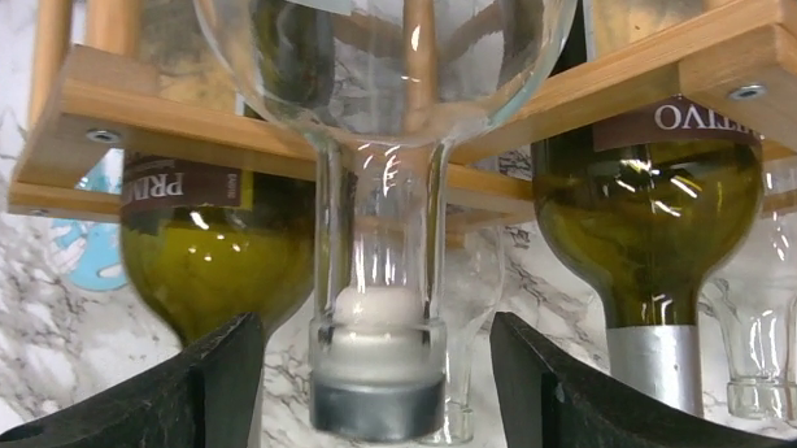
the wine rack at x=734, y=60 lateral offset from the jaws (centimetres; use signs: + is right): +7.6
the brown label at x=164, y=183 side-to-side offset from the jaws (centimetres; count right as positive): -7.0
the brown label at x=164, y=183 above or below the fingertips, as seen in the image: above
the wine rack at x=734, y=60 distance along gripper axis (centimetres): 2.5
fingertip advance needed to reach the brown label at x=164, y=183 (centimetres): 5.1
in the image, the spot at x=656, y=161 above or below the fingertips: above
